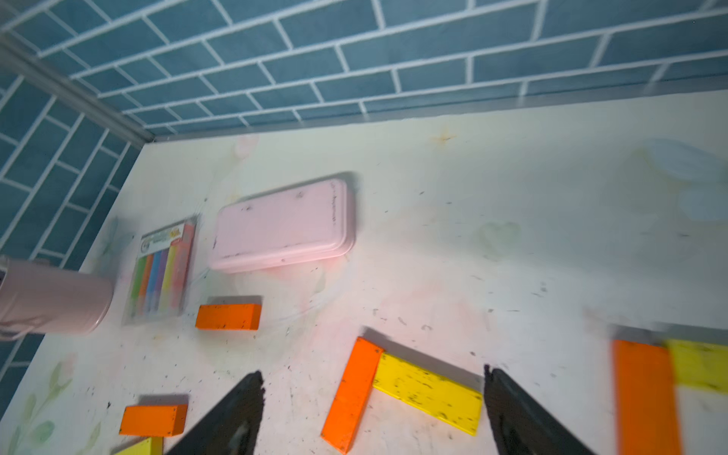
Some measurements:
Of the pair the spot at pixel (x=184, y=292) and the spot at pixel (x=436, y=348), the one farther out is the spot at pixel (x=184, y=292).
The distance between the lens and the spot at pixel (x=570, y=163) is 26.2 cm.
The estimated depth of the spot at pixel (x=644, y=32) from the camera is 23.7 cm.
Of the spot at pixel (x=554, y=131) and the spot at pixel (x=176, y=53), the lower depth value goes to the spot at pixel (x=554, y=131).
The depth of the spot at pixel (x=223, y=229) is 34.7 cm.
